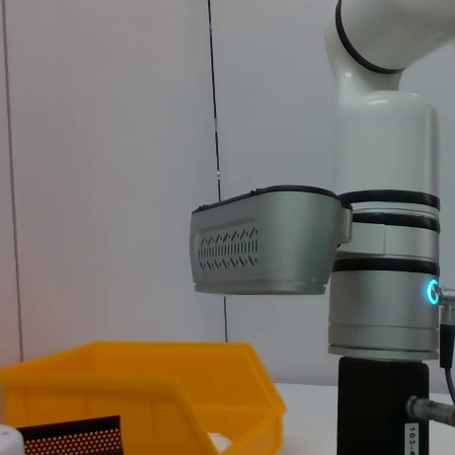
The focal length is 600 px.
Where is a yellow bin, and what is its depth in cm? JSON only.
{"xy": [175, 394], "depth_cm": 45.2}
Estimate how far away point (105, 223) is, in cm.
72.5
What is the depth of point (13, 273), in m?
0.60
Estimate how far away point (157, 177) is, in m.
0.83
